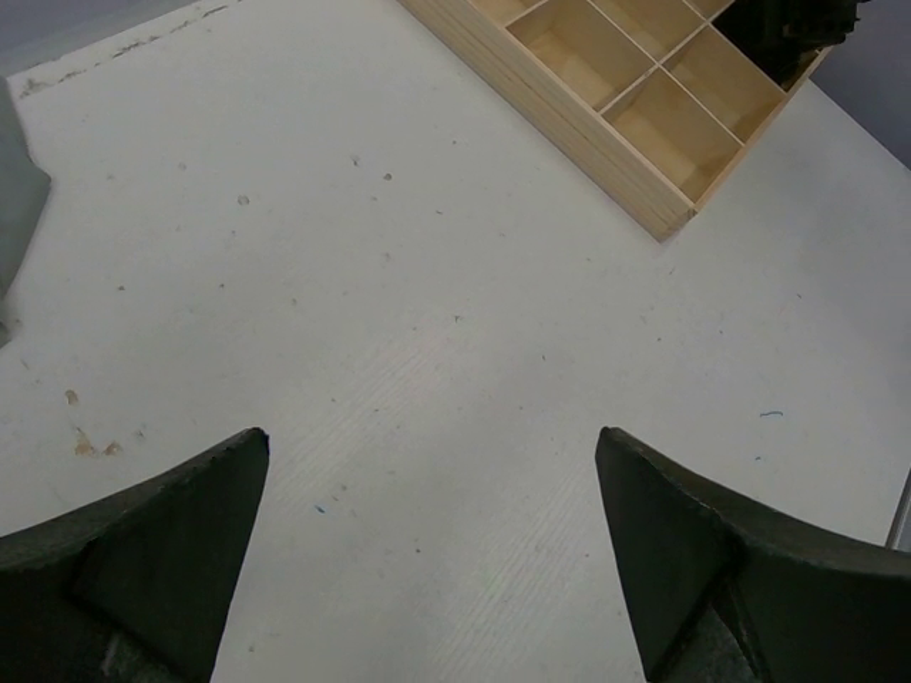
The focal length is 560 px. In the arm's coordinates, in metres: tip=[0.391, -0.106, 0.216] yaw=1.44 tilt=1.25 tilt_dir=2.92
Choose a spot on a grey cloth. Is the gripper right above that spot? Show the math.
Grey cloth: at (23, 181)
Spot straight below the gripper: (356, 515)
Gap right in the image: about -0.217 m
Gap up in the image: about 0.187 m
Image right, in the arm's axes = (cos(yaw), sin(yaw)) = (cos(1.44), sin(1.44)) = (0.130, 0.991)
Image up, in the arm's axes = (-sin(yaw), cos(yaw)) = (-0.991, 0.130)
Move = gap right * image right + gap up * image up = -0.217 * (0.130, 0.991) + 0.187 * (-0.991, 0.130) = (-0.214, -0.191) m
Target = tip + move = (0.391, -0.106) + (-0.214, -0.191) = (0.177, -0.297) m
Distance to move = sqrt((-0.214)^2 + (-0.191)^2) = 0.287 m
Lined up (within 0.02 m)? 0.287 >= 0.02, so no
